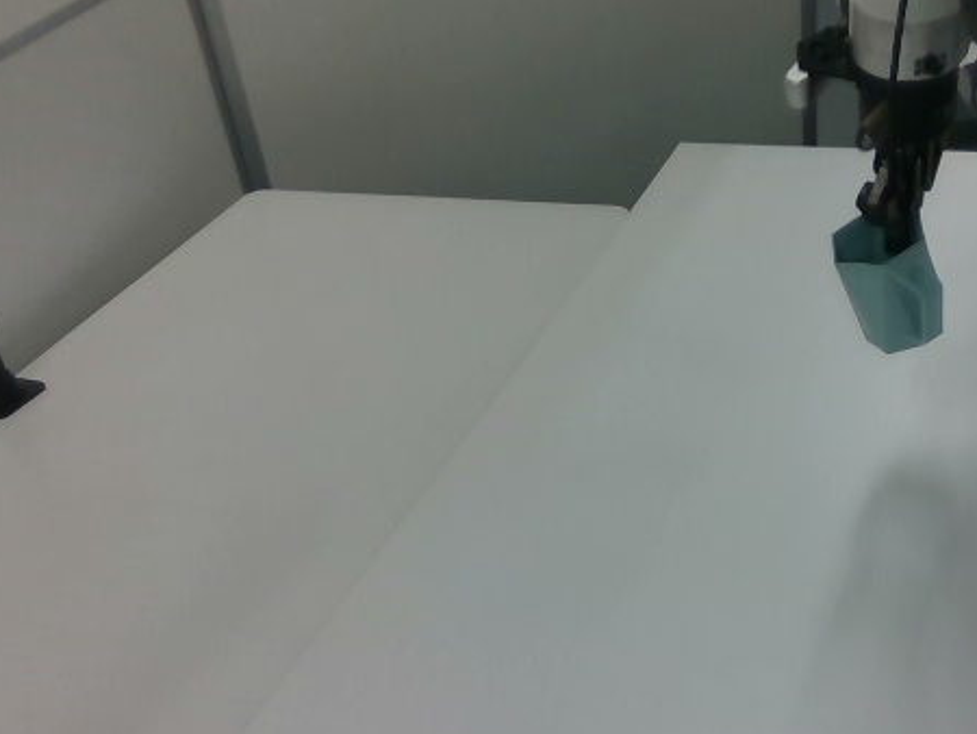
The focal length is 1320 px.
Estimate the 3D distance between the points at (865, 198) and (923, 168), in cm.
7.2
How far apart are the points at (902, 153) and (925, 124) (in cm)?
3.2
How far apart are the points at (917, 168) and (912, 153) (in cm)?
1.3
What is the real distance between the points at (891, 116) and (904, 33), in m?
0.075
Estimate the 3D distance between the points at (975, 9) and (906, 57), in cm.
11.2
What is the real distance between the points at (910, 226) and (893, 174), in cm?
9.3
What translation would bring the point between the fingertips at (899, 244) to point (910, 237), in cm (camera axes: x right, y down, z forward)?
0.8, -0.4, -0.7
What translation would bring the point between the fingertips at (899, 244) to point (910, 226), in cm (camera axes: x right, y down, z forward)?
0.6, -1.2, -1.5
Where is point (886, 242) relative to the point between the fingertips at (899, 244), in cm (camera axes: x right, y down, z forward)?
-1.5, 0.1, -1.5
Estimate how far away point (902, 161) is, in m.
1.059
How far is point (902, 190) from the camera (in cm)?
109.7
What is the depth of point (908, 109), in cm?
101.7
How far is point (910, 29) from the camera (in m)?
0.959
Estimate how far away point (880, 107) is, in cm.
102.6
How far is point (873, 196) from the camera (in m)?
1.059
